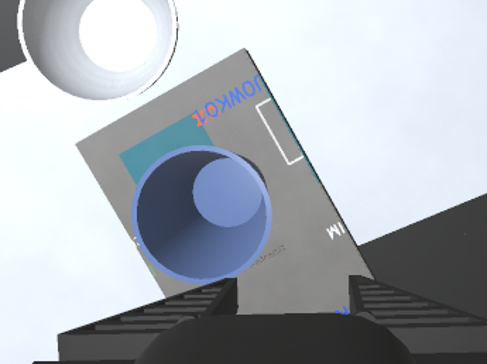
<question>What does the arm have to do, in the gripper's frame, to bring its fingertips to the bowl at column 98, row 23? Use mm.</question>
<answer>Roughly 156 millimeters left, 113 millimeters up and 232 millimeters forward.</answer>
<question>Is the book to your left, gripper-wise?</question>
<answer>yep</answer>
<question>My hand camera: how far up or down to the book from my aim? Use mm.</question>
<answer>Around 32 millimeters up, I think.</answer>
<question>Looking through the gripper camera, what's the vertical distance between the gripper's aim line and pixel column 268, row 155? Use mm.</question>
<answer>Offset is 17 millimeters up.</answer>
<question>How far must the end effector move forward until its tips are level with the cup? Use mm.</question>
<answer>Approx. 208 millimeters.</answer>
